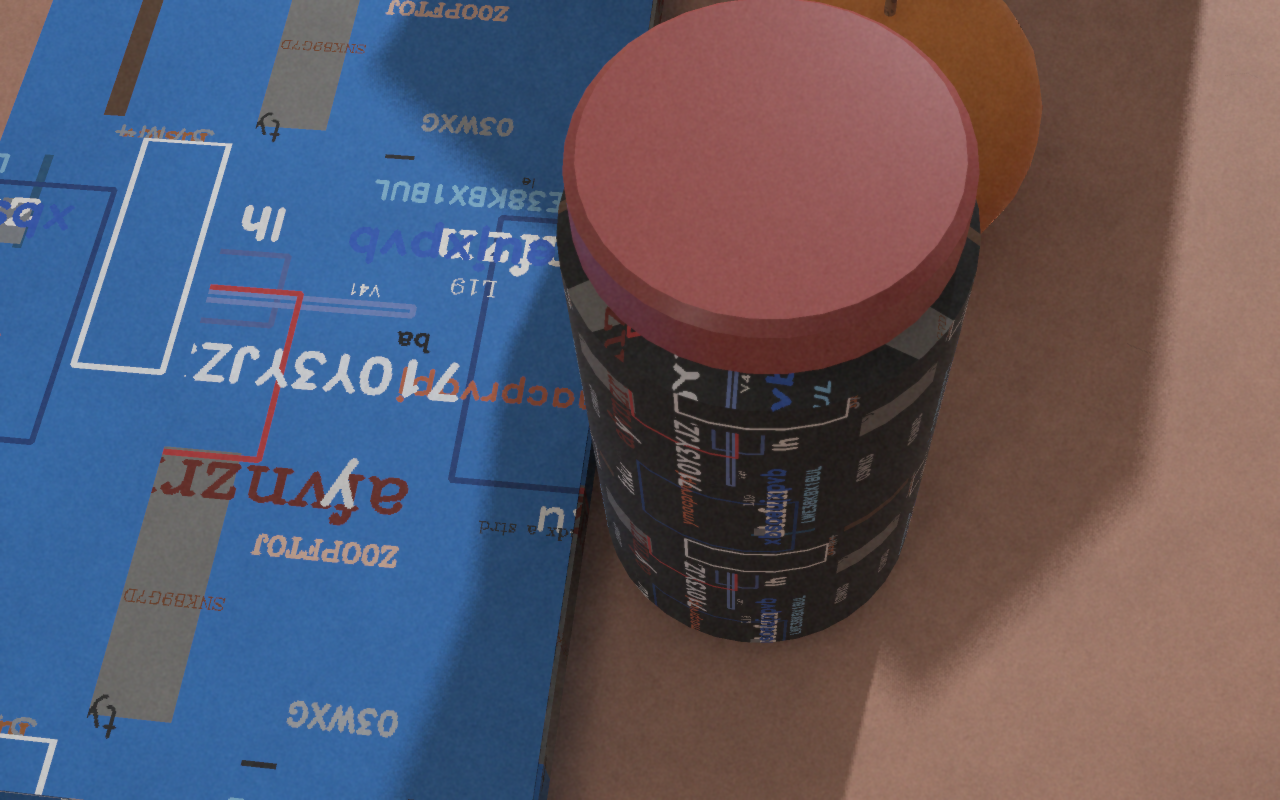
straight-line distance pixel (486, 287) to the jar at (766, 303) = 16 cm
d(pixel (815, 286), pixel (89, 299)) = 22 cm
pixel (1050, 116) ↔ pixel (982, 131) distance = 8 cm
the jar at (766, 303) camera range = 22 cm
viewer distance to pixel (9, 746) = 33 cm
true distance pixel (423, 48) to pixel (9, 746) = 20 cm
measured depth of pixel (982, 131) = 33 cm
